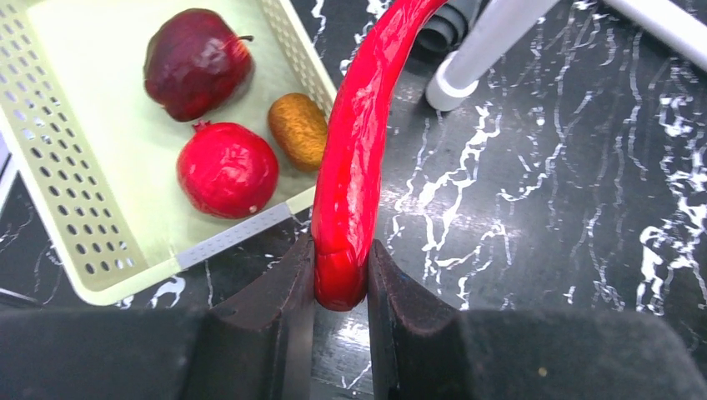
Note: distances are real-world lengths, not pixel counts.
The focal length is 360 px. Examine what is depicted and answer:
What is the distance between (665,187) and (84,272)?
0.494 metres

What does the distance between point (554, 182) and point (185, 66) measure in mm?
330

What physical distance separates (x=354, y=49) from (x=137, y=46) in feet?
0.644

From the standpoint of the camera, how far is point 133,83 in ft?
1.040

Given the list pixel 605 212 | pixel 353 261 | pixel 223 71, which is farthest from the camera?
pixel 605 212

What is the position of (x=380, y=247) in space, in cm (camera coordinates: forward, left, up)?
(13.1, -1.2, -1.6)

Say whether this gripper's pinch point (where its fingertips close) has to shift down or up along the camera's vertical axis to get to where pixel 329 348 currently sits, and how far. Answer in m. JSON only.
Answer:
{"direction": "down", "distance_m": 0.108}

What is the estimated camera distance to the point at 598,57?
0.351 m

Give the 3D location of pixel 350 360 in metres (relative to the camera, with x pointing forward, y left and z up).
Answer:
(0.312, -0.003, -0.136)

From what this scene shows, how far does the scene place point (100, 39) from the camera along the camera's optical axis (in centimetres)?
31.7

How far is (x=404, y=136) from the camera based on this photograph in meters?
0.334

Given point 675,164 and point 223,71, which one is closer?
point 223,71

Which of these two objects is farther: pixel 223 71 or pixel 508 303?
pixel 508 303

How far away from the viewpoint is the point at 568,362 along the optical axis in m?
0.030

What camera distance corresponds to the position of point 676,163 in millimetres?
345

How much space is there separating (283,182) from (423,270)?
0.147m

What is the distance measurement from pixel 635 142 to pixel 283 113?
336 mm

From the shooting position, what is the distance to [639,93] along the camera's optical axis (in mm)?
350

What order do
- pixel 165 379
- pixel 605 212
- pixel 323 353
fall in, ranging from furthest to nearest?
pixel 605 212 > pixel 323 353 > pixel 165 379

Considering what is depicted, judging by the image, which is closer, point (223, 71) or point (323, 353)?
point (223, 71)

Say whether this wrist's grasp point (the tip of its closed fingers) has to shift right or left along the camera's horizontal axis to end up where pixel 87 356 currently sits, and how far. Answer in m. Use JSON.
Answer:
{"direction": "left", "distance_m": 0.020}

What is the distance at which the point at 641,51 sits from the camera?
13.94 inches

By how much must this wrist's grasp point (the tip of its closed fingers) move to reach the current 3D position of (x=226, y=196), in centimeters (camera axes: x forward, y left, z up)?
(10.5, 8.3, 2.3)

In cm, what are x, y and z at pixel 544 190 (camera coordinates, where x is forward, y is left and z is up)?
(33.6, -18.5, 1.2)

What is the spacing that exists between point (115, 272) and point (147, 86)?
140 mm

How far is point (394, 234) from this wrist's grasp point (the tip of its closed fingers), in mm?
181

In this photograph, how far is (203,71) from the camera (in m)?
0.260
